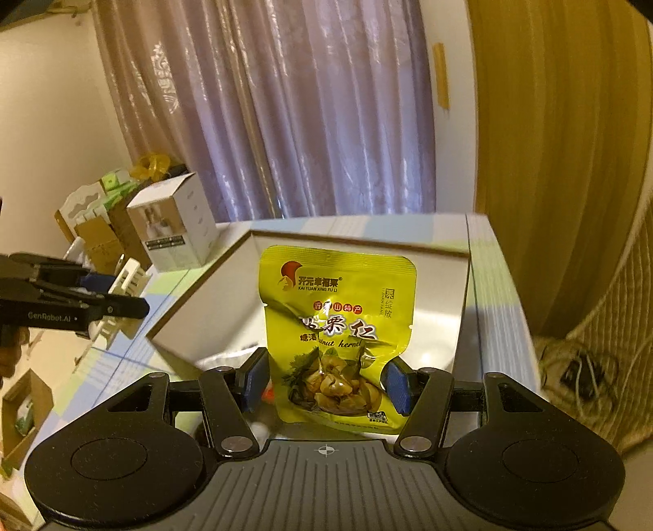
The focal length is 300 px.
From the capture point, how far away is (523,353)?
0.345 meters

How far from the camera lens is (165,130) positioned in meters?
1.487

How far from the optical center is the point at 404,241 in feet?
1.935

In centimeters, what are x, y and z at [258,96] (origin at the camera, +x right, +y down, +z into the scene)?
(-32.6, -90.9, 126.8)

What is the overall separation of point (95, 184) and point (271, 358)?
174.9 centimetres

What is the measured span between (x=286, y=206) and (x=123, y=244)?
35.53 inches

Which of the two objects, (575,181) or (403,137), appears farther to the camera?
(403,137)

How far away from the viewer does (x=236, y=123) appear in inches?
53.07

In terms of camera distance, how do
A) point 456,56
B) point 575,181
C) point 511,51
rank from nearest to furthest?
point 511,51, point 575,181, point 456,56

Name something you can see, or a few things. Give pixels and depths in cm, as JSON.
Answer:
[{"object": "upright yellow snack pouch", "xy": [338, 327], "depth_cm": 13.9}]

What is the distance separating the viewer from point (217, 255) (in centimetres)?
67.2

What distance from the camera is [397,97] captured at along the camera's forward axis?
3.847ft

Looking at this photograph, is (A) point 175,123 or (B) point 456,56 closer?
(B) point 456,56

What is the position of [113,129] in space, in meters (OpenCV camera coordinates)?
(-1.410, -1.022, 1.474)

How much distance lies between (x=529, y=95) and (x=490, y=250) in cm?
34.0

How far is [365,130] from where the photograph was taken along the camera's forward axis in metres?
1.334

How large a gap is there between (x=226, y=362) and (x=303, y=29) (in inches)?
56.81

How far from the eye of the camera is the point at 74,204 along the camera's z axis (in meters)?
1.122
